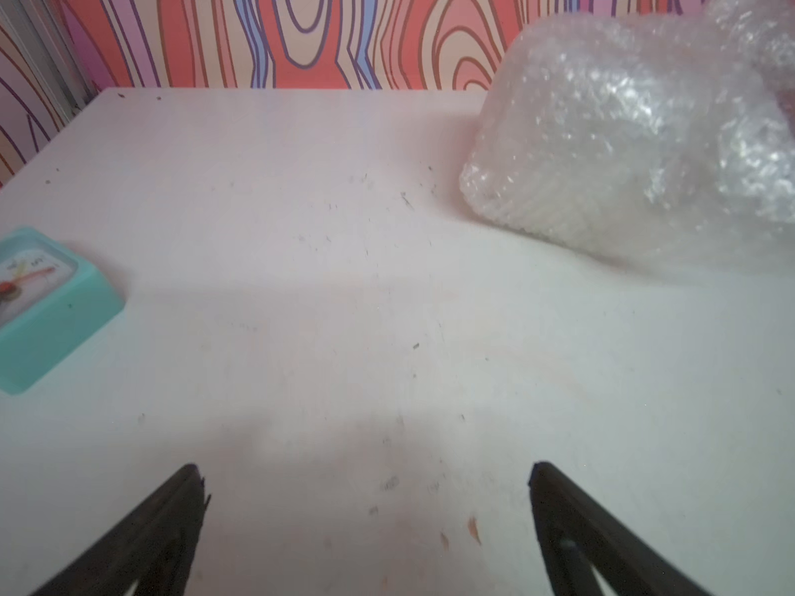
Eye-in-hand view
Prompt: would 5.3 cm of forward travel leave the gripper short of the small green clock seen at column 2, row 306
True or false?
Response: True.

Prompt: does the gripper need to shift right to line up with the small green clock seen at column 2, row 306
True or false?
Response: False.

